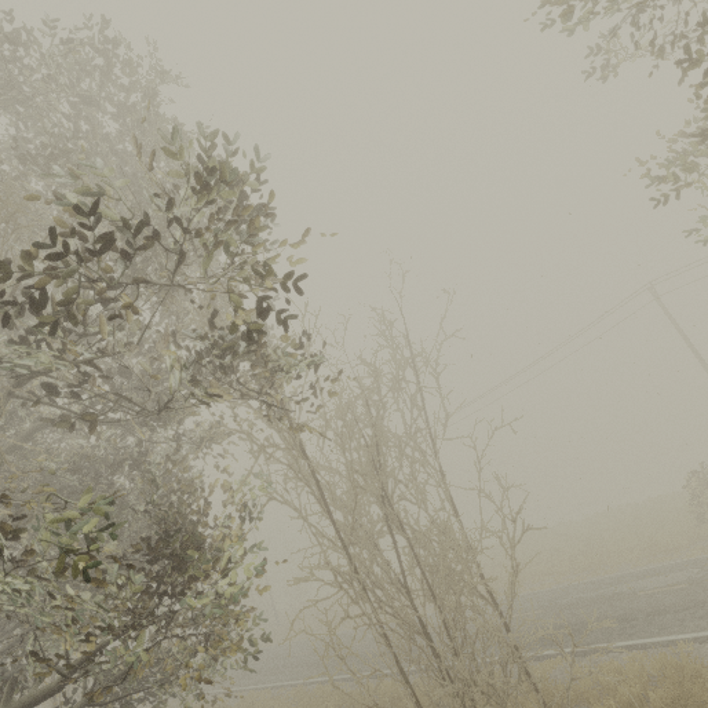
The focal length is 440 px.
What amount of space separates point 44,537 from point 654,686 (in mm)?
12425

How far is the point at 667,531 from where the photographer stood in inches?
867

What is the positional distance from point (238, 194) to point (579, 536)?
1229 inches

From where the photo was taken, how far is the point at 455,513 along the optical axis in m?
10.7

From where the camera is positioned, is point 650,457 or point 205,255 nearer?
point 205,255

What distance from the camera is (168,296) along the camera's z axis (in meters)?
8.25

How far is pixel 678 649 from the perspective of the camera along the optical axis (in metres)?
11.0

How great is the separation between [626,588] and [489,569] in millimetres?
15721

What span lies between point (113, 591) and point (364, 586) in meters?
4.52

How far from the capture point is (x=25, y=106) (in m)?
8.33

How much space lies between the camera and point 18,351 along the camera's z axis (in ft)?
16.3

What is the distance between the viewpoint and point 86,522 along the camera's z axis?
4.01 metres

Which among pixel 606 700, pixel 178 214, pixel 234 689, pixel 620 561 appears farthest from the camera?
pixel 234 689

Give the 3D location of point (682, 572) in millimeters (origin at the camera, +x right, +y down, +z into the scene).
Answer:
(11526, 7729, 15496)

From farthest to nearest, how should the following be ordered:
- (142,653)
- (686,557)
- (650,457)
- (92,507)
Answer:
(650,457) → (686,557) → (142,653) → (92,507)

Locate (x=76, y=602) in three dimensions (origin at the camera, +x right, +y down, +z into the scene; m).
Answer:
(-3.15, 2.83, 4.76)

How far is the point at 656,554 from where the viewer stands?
19568 mm

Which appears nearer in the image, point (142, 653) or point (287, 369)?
point (287, 369)

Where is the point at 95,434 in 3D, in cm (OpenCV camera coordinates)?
(-527, 166, 875)

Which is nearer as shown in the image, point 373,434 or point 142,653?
point 142,653
